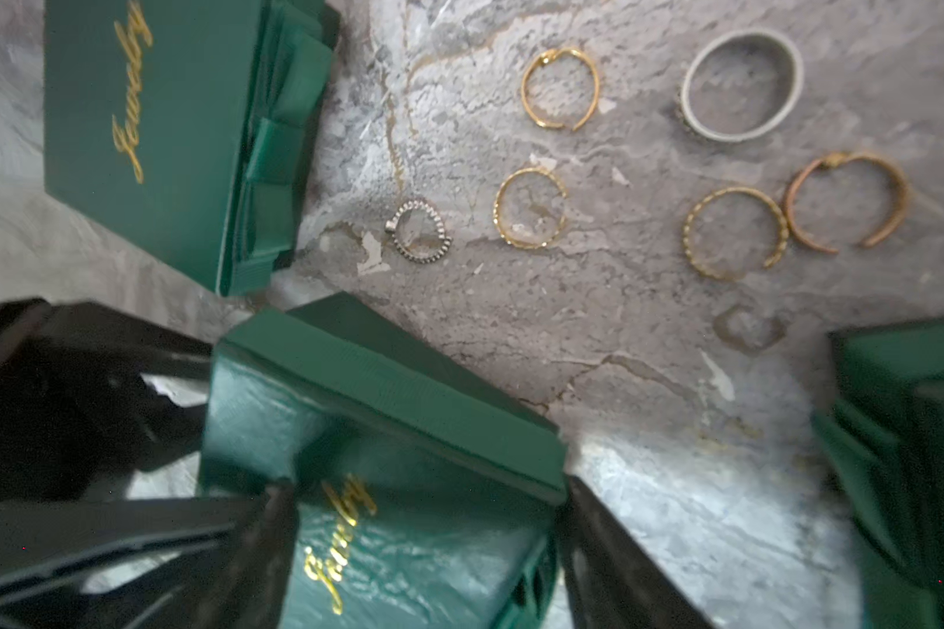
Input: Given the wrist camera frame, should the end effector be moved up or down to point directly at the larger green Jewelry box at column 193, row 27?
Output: up
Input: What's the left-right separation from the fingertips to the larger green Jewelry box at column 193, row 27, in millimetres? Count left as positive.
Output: 62
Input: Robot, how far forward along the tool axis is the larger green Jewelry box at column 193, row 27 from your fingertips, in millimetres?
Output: 54
